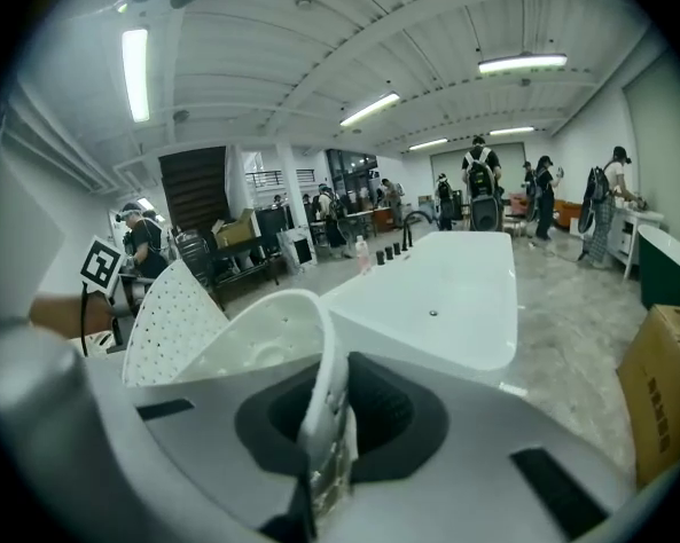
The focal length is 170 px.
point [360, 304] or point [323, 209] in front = point [360, 304]
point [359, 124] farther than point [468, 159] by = 169 cm
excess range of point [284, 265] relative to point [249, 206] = 62 cm
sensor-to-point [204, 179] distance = 292 cm
